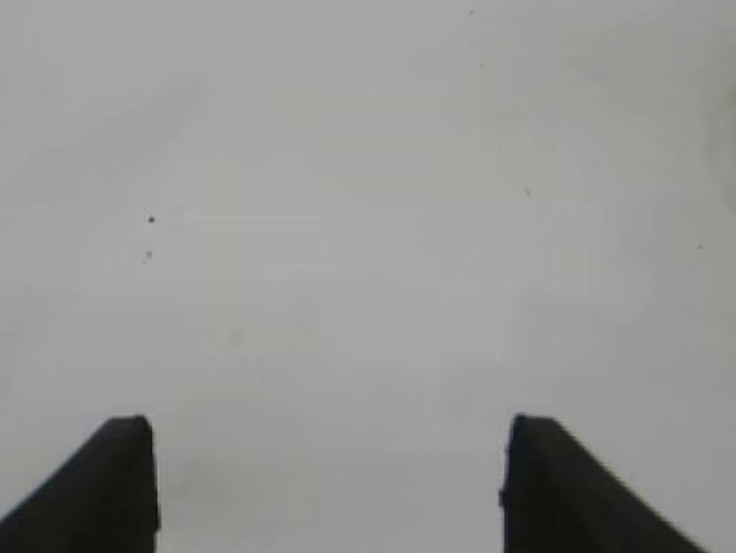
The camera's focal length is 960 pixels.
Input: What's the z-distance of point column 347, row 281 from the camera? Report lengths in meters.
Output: 0.409 metres.
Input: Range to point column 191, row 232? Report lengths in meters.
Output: 0.422 metres.
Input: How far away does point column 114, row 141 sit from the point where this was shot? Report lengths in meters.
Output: 0.453 metres.
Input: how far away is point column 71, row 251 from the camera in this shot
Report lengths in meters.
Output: 0.416 metres.
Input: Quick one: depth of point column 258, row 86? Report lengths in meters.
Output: 0.475 metres.
